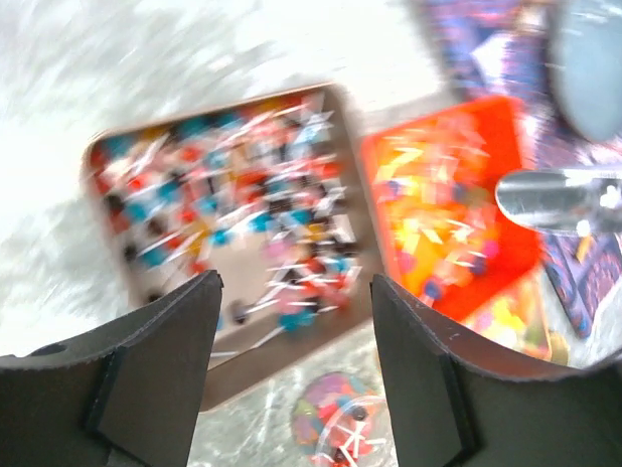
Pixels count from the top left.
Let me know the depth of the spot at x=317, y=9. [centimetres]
32.9 centimetres.
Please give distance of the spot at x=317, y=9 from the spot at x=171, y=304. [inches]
12.1 inches.
